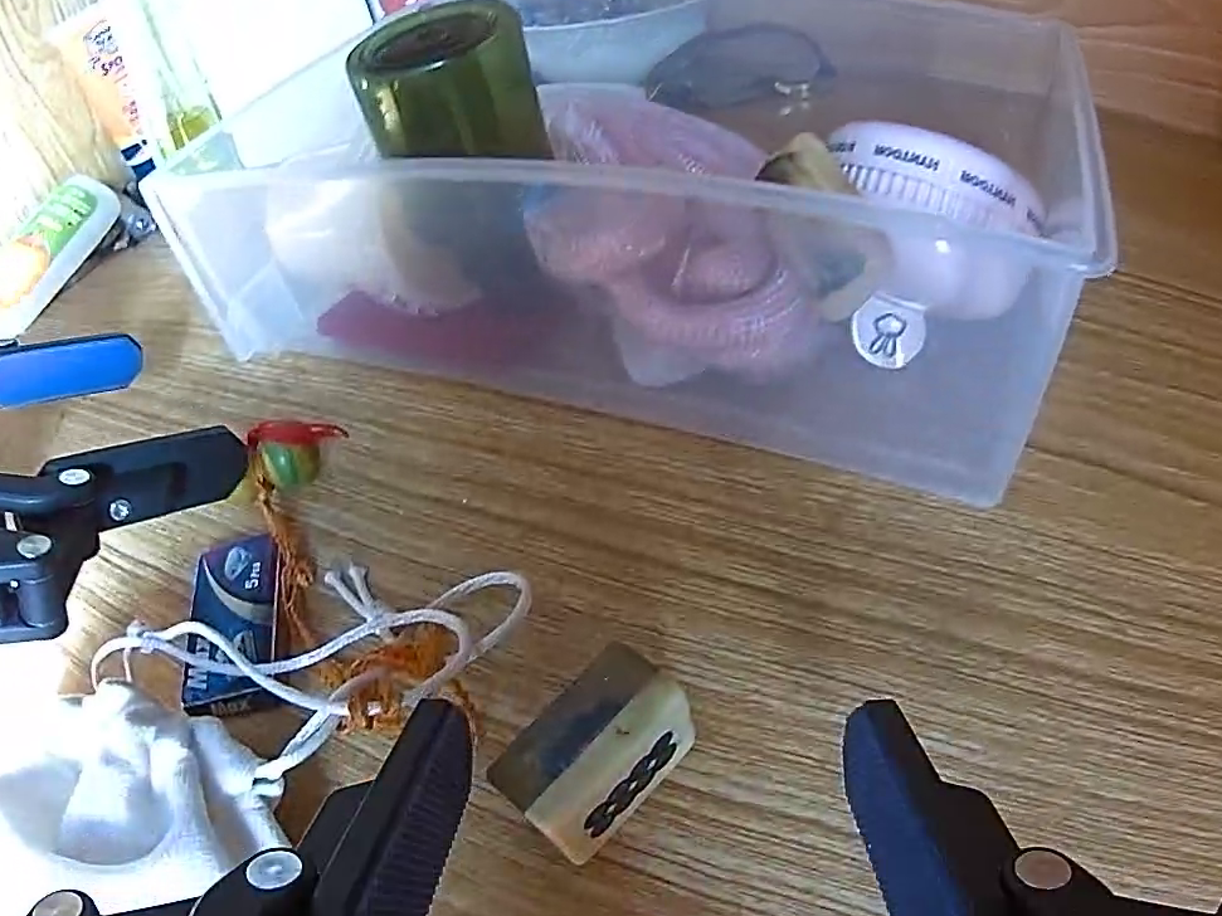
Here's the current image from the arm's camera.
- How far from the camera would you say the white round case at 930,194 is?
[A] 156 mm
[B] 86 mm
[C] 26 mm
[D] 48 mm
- [A]
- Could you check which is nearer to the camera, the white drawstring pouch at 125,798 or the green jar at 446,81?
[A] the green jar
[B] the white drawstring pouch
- [B]
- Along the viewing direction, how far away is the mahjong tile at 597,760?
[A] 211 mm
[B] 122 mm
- [B]
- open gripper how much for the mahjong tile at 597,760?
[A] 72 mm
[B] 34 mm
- [B]
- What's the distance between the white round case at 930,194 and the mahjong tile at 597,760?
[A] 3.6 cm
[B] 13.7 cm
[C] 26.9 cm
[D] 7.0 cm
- [B]
